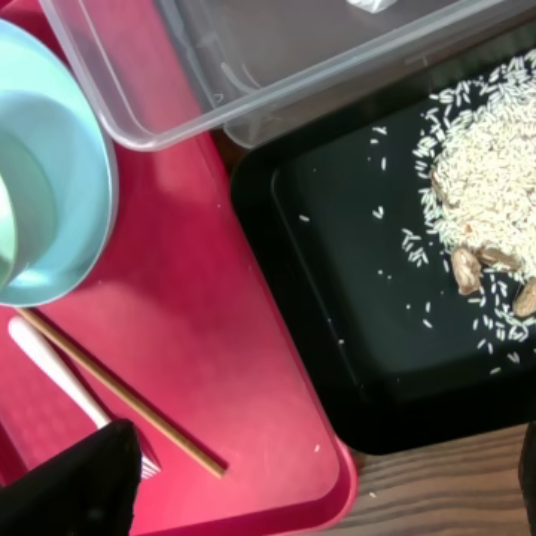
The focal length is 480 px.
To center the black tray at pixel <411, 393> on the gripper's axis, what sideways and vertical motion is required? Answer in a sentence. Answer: In the gripper's own frame, pointing the fingers straight at the black tray at pixel <411, 393> calls for a shift of 5.1cm to the right and 12.8cm down.
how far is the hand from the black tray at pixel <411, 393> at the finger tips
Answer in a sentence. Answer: From the fingertips, the distance to the black tray at pixel <411, 393> comes to 22.0cm.
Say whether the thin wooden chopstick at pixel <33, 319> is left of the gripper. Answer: Yes.
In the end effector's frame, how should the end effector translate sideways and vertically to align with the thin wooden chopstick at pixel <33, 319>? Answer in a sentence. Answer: The sideways and vertical offset from the gripper's axis to the thin wooden chopstick at pixel <33, 319> is 21.7cm to the left and 10.9cm down.
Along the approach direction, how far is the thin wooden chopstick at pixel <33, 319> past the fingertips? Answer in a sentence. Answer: The along-axis distance from the fingertips to the thin wooden chopstick at pixel <33, 319> works out to 22.9cm.
